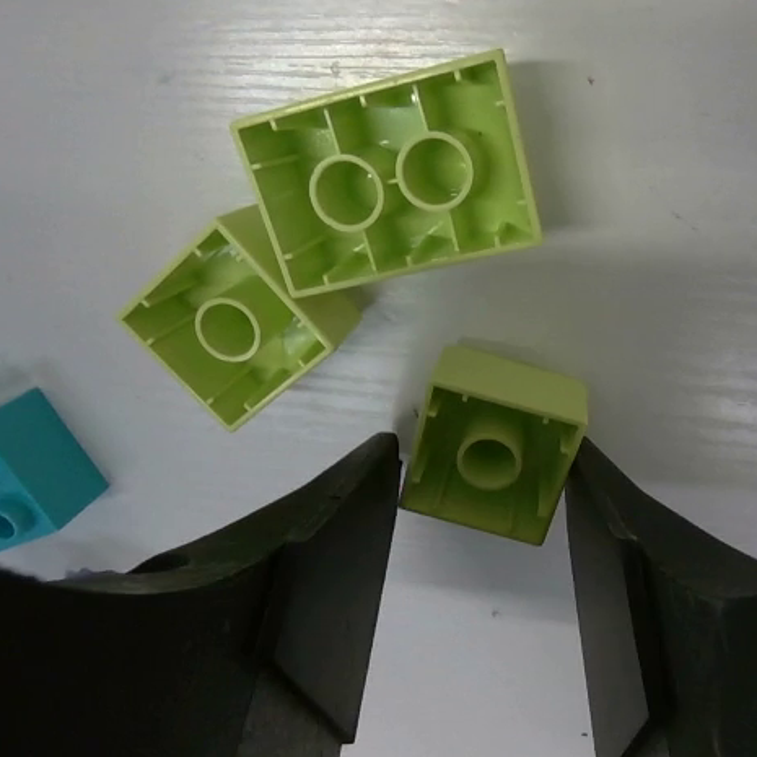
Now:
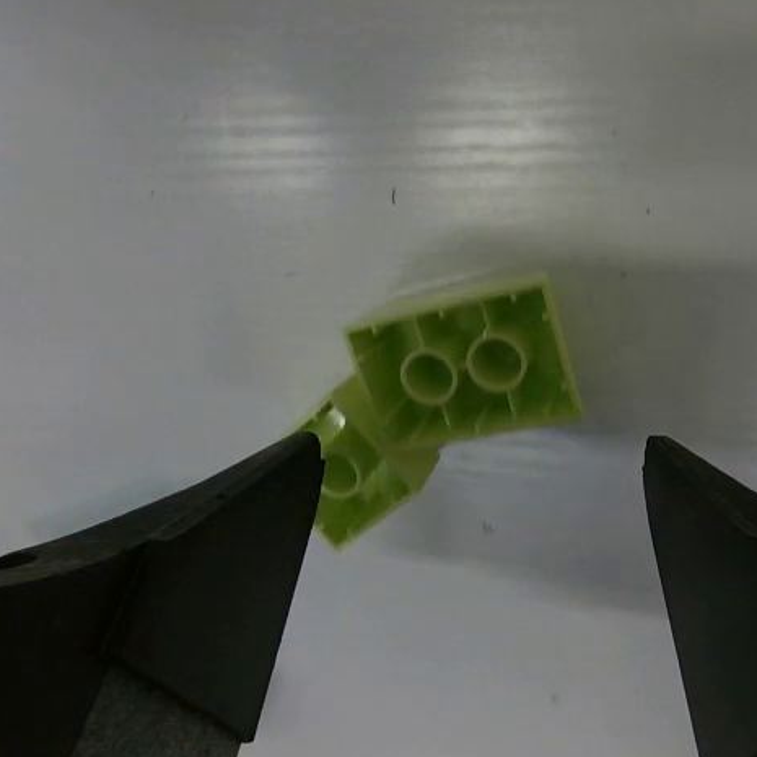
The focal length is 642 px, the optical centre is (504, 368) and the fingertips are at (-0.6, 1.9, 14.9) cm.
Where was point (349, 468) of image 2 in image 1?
[245, 322]
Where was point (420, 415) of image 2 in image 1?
[336, 249]
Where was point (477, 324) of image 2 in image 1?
[410, 116]
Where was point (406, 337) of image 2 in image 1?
[315, 135]
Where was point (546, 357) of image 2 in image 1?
[497, 162]
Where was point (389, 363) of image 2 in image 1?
[295, 175]
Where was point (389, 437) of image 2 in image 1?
[296, 279]
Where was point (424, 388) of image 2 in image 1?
[339, 207]
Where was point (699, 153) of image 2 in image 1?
out of view
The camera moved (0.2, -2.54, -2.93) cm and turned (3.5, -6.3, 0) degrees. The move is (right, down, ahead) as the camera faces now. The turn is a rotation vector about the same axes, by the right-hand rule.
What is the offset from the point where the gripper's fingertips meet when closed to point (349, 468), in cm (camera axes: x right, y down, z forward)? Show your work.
Match in image 1: (245, 322)
Lens distortion: small
With the camera's turn undone = (245, 322) rotated by (-3.5, 6.3, 0) degrees = (324, 362)
Parallax in y = 362 − 468 = -106 px
Pixels from centre = 362 − 368 = -6 px
Depth = (focal length × move down − pixels from centre × move ahead) / parallax = (642 × (-2.54) − (-6) × (-2.93)) / (-106) = (-1630.68 − 17.58) / (-106) = -1648.26 / (-106) = 15.5 cm
Right of the camera = (x − centre x) × depth / focal length = (349 − 504) × 15.5 / 642 = -3.7 cm
Down from the camera = (y − centre y) × depth / focal length = (468 − 368) × 15.5 / 642 = 2.4 cm
Offset = (right, down, depth) − fingertips = (-3.7, 2.4, 15.5) − (-0.6, 1.9, 14.9) = (-3.1, 0.5, 0.6) cm
Would closing now pinch that exact spot? maybe
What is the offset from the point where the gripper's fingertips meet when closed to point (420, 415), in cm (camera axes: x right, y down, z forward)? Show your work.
Match in image 1: (336, 249)
Lens distortion: small
With the camera's turn undone = (336, 249) rotated by (-3.5, 6.3, 0) degrees = (411, 291)
Parallax in y = 291 − 415 = -124 px
Pixels from centre = 291 − 368 = -77 px
Depth = (focal length × move down − pixels from centre × move ahead) / parallax = (642 × (-2.54) − (-77) × (-2.93)) / (-124) = (-1630.68 − 225.61) / (-124) = -1856.29 / (-124) = 15.0 cm
Right of the camera = (x − centre x) × depth / focal length = (420 − 504) × 15.0 / 642 = -2.0 cm
Down from the camera = (y − centre y) × depth / focal length = (415 − 368) × 15.0 / 642 = 1.1 cm
Offset = (right, down, depth) − fingertips = (-2.0, 1.1, 15.0) − (-0.6, 1.9, 14.9) = (-1.4, -0.8, 0.1) cm
Would closing now pinch that exact spot? maybe
